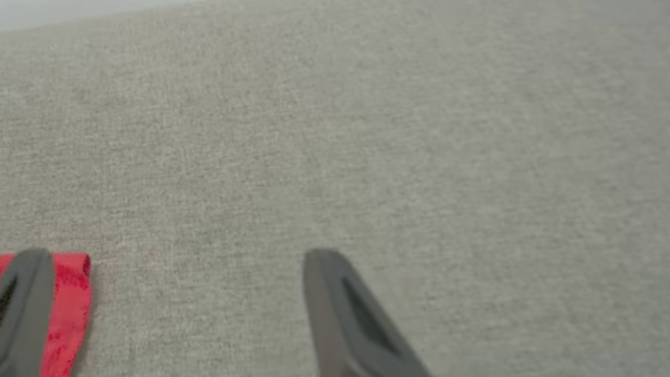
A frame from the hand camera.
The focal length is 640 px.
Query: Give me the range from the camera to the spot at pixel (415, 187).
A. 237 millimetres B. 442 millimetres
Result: A.
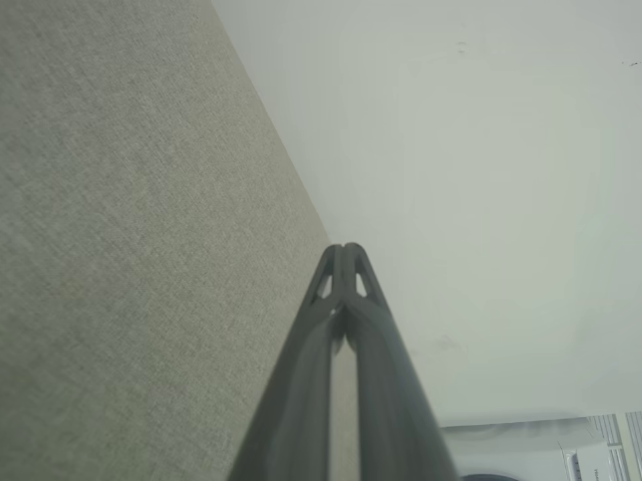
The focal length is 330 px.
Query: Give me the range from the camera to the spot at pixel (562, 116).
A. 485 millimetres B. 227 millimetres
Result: A.
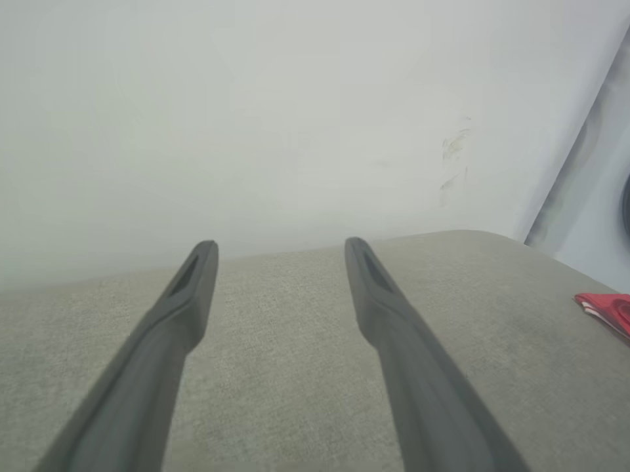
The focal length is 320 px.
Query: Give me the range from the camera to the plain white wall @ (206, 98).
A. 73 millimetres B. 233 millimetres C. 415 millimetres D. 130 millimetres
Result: C.
